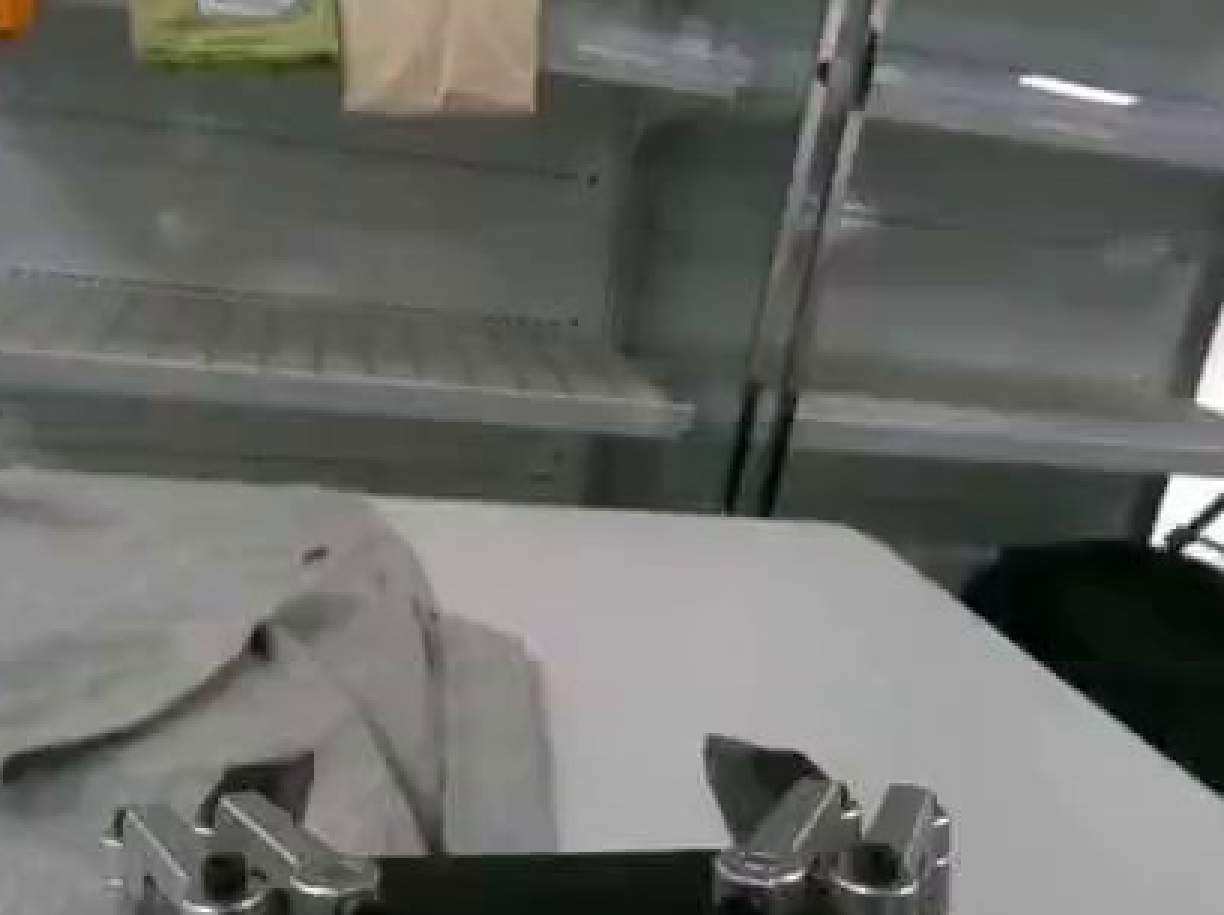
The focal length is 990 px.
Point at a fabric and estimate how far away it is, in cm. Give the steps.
Position in the image: (438, 46)
Opposite edges: (342, 52), (537, 52)
Span in pixels = 537 − 342 = 195 px
True span ≈ 18.8 cm
Distance = focal length × true span ÷ span in pixels = 990 × 18.8 ÷ 195 = 95.4 cm
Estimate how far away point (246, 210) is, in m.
1.317
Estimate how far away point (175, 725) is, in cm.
32.6
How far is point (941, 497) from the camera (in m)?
1.622
